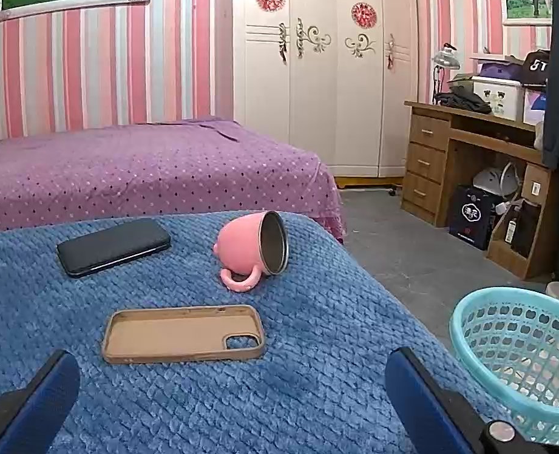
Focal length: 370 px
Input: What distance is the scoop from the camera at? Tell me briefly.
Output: This image doesn't seem to have a scoop in it.
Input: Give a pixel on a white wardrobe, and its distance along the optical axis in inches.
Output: x=315, y=44, 97.7 in
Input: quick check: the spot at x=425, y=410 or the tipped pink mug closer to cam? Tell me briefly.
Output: Should be the spot at x=425, y=410.
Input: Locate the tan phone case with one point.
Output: x=182, y=334
